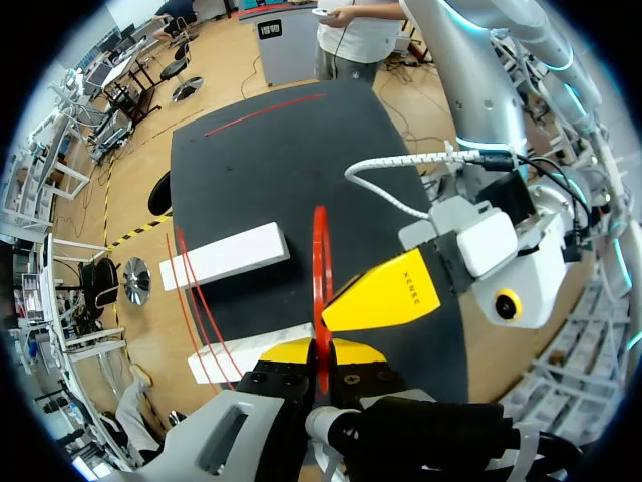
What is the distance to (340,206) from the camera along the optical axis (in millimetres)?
505

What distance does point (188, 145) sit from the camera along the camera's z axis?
503mm

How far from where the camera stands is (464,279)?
79mm

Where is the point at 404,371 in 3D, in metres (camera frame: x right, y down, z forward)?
(0.209, 0.325, 0.469)

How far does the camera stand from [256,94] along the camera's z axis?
1.399 m

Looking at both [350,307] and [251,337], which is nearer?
[350,307]

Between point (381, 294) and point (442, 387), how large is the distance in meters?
0.639

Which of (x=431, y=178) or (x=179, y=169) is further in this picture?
(x=431, y=178)

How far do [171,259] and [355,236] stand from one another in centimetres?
41.9

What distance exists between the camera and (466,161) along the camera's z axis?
13.5 cm

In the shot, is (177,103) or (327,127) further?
(177,103)

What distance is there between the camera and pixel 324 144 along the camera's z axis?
0.521m

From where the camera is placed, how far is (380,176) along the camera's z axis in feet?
1.702

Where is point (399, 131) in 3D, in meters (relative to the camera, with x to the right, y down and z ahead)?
(0.583, -0.926, 1.424)

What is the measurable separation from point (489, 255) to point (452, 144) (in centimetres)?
194.6

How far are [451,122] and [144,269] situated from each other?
292.8 cm

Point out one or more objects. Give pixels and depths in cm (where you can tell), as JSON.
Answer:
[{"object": "white blocks", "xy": [226, 256], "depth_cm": 36.7}, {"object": "red strap", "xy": [319, 272]}]

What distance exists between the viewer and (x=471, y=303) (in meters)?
1.278
